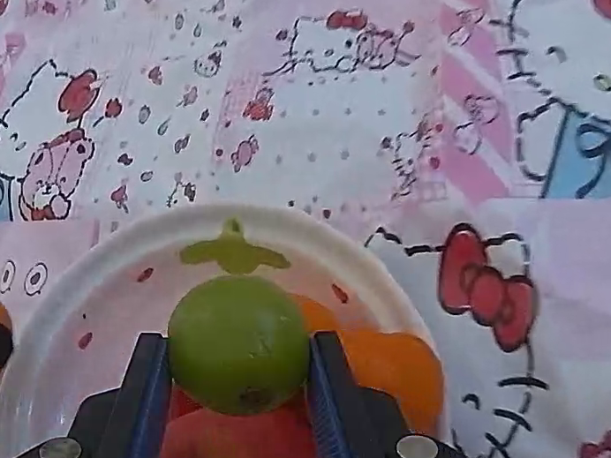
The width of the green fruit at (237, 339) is 3.1cm.
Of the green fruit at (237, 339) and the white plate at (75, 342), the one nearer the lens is the green fruit.
